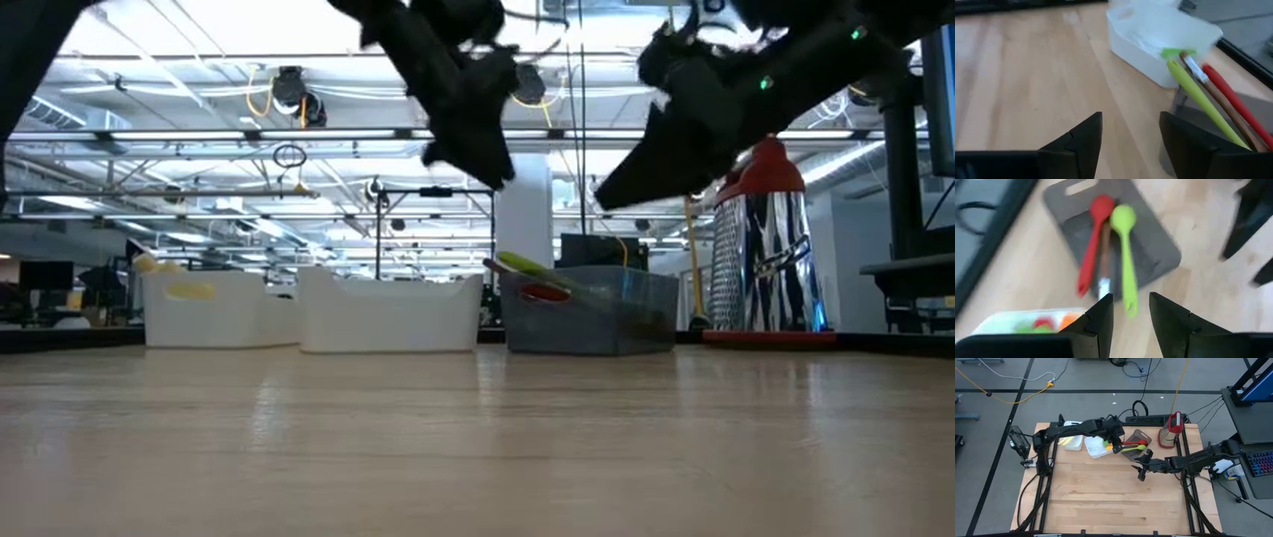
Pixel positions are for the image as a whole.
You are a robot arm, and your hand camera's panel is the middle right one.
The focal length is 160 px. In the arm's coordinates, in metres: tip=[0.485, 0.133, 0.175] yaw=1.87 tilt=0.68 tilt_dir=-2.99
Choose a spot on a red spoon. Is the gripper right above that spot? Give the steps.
Red spoon: at (1090, 254)
Going straight down, the gripper lands at: (1110, 313)
Gap right in the image ≈ -0.033 m
Gap up in the image ≈ 0.076 m
Image right, in the arm's axes = (cos(yaw), sin(yaw)) = (cos(1.87), sin(1.87)) = (-0.295, 0.956)
Image up, in the arm's axes = (-sin(yaw), cos(yaw)) = (-0.956, -0.295)
Move = gap right × image right + gap up × image up = -0.033 × (-0.295, 0.956) + 0.076 × (-0.956, -0.295) = (-0.063, -0.054) m
New position = tip + move = (0.485, 0.133) + (-0.063, -0.054) = (0.422, 0.079) m
Distance to move = √((-0.063)² + (-0.054)²) = 0.083 m
Lined up (within 0.02 m)? 0.083 ≥ 0.02, so no
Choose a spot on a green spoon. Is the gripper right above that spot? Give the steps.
Green spoon: at (1126, 264)
Going straight down, the gripper lands at: (1110, 313)
Gap right in the image ≈ 0.014 m
Gap up in the image ≈ 0.059 m
Image right, in the arm's axes = (cos(yaw), sin(yaw)) = (cos(1.87), sin(1.87)) = (-0.295, 0.956)
Image up, in the arm's axes = (-sin(yaw), cos(yaw)) = (-0.956, -0.295)
Move = gap right × image right + gap up × image up = 0.014 × (-0.295, 0.956) + 0.059 × (-0.956, -0.295) = (-0.061, -0.004) m
New position = tip + move = (0.485, 0.133) + (-0.061, -0.004) = (0.424, 0.129) m
Distance to move = √((-0.061)² + (-0.004)²) = 0.061 m
Lined up (within 0.02 m)? 0.061 ≥ 0.02, so no
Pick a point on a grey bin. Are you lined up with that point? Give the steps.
Grey bin: at (1157, 236)
Going straight down, the gripper lands at: (1110, 313)
Gap right in the image ≈ 0.088 m
Gap up in the image ≈ 0.145 m
Image right, in the arm's axes = (cos(yaw), sin(yaw)) = (cos(1.87), sin(1.87)) = (-0.295, 0.956)
Image up, in the arm's axes = (-sin(yaw), cos(yaw)) = (-0.956, -0.295)
Move = gap right × image right + gap up × image up = 0.088 × (-0.295, 0.956) + 0.145 × (-0.956, -0.295) = (-0.165, 0.041) m
New position = tip + move = (0.485, 0.133) + (-0.165, 0.041) = (0.320, 0.174) m
Distance to move = √((-0.165)² + 0.041²) = 0.170 m
Lined up (within 0.02 m)? 0.170 ≥ 0.02, so no
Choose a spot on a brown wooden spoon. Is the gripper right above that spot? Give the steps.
Brown wooden spoon: at (1105, 238)
Going straight down, the gripper lands at: (1110, 313)
Gap right in the image ≈ -0.012 m
Gap up in the image ≈ 0.110 m
Image right, in the arm's axes = (cos(yaw), sin(yaw)) = (cos(1.87), sin(1.87)) = (-0.295, 0.956)
Image up, in the arm's axes = (-sin(yaw), cos(yaw)) = (-0.956, -0.295)
Move = gap right × image right + gap up × image up = -0.012 × (-0.295, 0.956) + 0.110 × (-0.956, -0.295) = (-0.102, -0.044) m
New position = tip + move = (0.485, 0.133) + (-0.102, -0.044) = (0.383, 0.089) m
Distance to move = √((-0.102)² + (-0.044)²) = 0.111 m
Lined up (within 0.02 m)? 0.111 ≥ 0.02, so no
